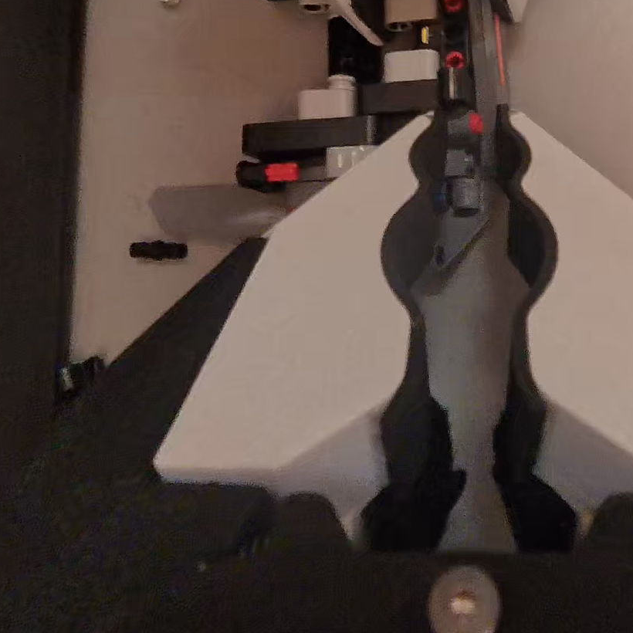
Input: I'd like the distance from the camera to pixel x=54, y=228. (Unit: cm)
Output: That's 21.0 cm.
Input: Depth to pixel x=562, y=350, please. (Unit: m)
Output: I'd say 0.074 m.
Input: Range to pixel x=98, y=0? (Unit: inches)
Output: Approximately 8.1 in.
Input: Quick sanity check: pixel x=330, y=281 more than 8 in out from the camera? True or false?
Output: False.
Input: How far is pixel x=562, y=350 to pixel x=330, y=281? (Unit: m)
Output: That's roughly 0.033 m.
